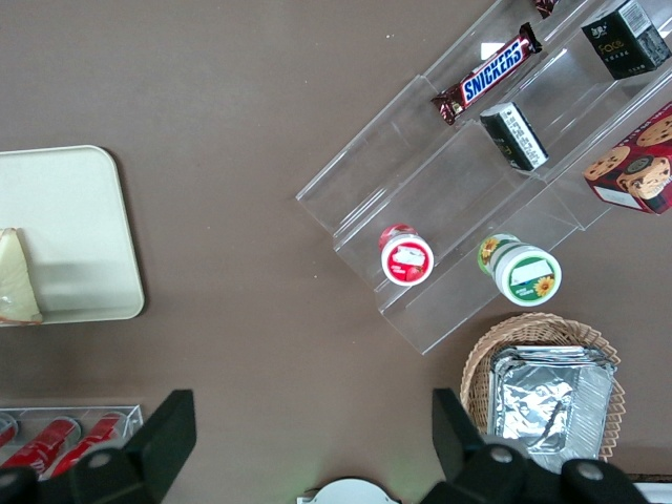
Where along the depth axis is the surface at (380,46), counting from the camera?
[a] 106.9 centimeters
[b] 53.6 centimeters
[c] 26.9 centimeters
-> [b]
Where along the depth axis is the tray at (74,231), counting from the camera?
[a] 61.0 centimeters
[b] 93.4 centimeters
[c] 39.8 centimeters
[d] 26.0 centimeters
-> [a]
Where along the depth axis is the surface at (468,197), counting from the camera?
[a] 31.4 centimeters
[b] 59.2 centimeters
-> [b]
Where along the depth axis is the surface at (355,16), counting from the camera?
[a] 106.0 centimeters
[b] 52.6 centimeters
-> [b]
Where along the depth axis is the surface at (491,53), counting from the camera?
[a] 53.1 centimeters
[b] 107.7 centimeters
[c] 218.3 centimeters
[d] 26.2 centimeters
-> [a]
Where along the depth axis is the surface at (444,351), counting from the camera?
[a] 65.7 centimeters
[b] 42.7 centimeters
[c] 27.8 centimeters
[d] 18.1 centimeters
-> [a]
